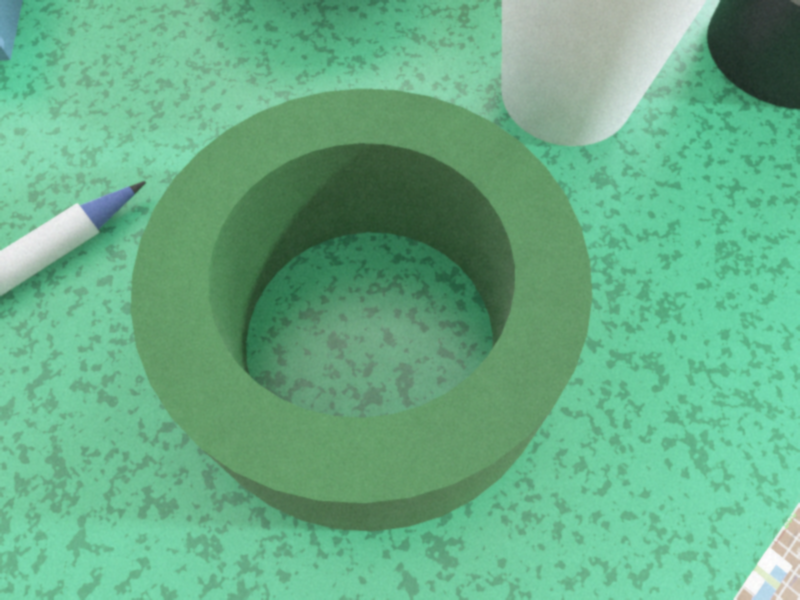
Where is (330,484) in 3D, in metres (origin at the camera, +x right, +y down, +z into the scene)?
(-0.015, 0.040, 0.157)

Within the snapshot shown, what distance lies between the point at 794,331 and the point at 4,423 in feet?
0.788

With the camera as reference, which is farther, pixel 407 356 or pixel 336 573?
pixel 407 356

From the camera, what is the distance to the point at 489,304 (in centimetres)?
22.1

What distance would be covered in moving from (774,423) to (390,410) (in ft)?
0.369

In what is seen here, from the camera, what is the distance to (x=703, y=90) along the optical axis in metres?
0.263

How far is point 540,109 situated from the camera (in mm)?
239

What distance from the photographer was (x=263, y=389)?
6.52 inches

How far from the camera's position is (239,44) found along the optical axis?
0.273 m

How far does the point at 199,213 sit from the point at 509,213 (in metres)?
0.080

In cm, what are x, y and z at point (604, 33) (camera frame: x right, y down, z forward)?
(5.6, -7.3, 19.6)

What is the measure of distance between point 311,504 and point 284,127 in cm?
10.0

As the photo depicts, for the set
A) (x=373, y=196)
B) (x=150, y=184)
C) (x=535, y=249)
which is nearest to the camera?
(x=535, y=249)

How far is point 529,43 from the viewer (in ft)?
0.706

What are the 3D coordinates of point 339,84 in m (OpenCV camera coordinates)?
(-0.022, -0.079, 0.265)

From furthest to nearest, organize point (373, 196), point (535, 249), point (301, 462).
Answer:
point (373, 196), point (535, 249), point (301, 462)

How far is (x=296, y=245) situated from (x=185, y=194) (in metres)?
0.048

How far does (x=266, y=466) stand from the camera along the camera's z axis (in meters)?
0.158

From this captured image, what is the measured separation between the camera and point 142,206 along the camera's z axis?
0.243 meters

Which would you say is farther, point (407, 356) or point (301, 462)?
point (407, 356)

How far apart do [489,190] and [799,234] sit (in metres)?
0.119

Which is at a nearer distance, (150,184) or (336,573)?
(336,573)

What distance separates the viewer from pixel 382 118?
0.198 metres
